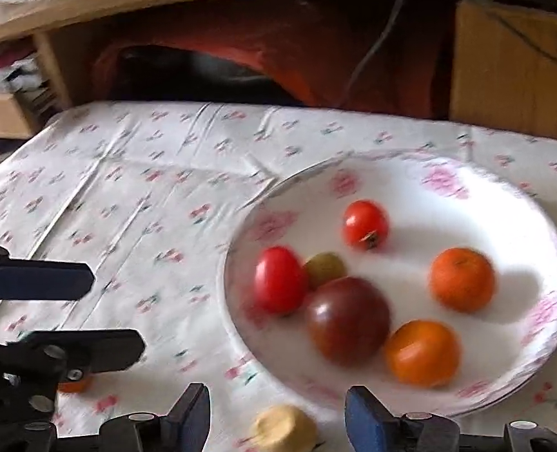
1. The white flowered plate at 521,226 — depth?
0.249 meters
2. How far off is the pale yellow fruit at 286,432 from whoever took this picture?
0.189 meters
3. What's the depth to the dark tomato?
0.206 meters
4. The spot at 236,154 — depth?
0.371 meters
5. How far into the scene is the spot at 538,437, counting from the camera?
0.071 meters
